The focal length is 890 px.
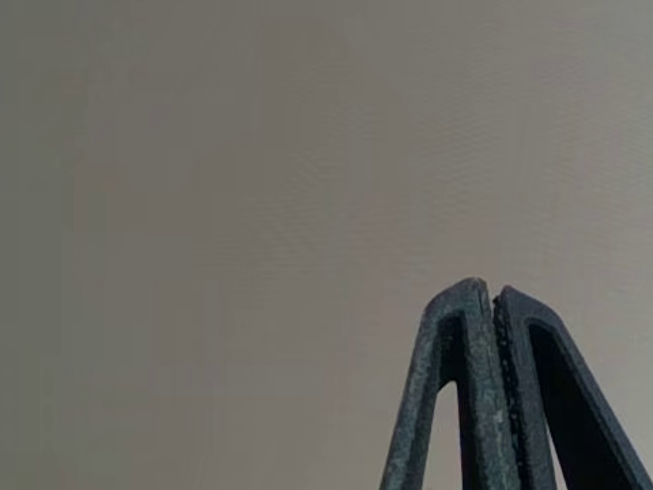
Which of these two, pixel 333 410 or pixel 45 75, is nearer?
pixel 45 75

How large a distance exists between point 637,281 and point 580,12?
0.189 metres

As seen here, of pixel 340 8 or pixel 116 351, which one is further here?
pixel 116 351

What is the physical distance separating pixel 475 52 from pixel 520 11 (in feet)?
0.106

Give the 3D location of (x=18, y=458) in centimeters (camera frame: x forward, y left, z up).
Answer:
(71.1, 24.4, -17.0)

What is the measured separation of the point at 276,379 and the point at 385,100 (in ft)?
0.755

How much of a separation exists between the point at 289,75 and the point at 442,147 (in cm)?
9.8

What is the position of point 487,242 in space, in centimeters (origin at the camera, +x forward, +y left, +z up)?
(56.7, -10.4, 0.0)

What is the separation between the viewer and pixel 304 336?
62.1 cm

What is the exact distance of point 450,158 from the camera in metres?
0.536

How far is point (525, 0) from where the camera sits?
1.581 feet

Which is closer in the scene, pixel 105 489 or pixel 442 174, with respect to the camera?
pixel 442 174

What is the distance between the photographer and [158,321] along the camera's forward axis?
0.621m

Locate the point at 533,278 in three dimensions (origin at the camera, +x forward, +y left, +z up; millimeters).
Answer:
(583, -138, -23)

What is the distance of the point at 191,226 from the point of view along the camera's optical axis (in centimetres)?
57.6

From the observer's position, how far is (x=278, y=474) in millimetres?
704

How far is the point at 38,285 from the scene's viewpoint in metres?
0.610

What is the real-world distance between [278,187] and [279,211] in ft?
0.058

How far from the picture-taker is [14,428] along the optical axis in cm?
69.0

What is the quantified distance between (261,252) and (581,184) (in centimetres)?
20.7

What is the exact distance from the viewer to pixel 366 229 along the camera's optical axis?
1.865 ft
